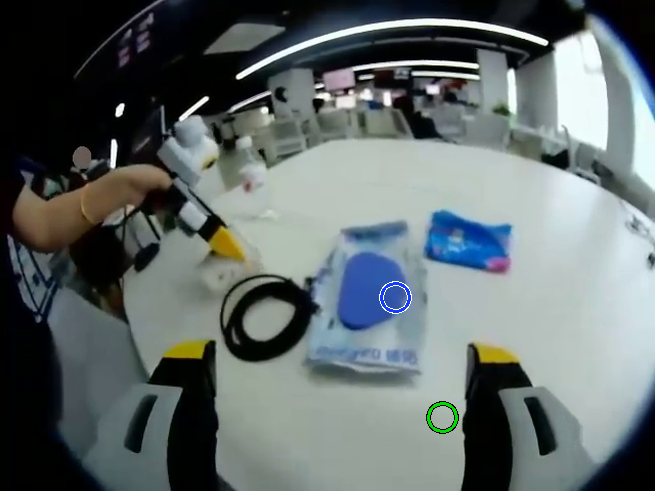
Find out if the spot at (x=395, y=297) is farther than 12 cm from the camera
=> Yes
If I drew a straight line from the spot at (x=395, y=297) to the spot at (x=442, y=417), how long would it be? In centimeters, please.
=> 13
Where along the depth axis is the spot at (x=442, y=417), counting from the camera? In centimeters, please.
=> 12
